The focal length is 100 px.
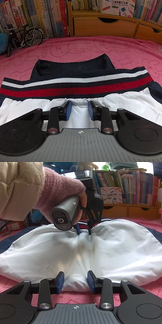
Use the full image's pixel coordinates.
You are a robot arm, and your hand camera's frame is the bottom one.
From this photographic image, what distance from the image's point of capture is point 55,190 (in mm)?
131

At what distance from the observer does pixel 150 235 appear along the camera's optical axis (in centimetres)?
20.5

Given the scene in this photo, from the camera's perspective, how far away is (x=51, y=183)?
0.120m

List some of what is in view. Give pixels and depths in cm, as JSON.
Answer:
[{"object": "white panel", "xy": [102, 252], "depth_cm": 20.1}, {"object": "pink cuff", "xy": [60, 188], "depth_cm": 13.5}]

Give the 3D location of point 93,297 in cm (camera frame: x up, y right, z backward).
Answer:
(-7.5, 1.7, -13.0)

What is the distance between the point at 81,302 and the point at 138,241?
17.0cm

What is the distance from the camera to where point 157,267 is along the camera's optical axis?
13.5cm

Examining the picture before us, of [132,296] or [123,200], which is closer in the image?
[132,296]

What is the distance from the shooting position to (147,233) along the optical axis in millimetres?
213

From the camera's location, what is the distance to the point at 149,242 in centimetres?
19.2

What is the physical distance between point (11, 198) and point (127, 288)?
13.6 centimetres

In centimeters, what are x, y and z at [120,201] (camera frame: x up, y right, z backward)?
(23.4, 21.9, -52.1)

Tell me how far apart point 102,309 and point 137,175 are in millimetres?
695

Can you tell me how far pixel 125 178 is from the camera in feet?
1.603

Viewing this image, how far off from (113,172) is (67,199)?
0.562 m

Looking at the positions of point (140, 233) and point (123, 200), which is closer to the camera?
point (140, 233)

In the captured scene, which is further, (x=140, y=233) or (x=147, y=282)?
(x=140, y=233)

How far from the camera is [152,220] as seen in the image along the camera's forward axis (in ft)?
1.596
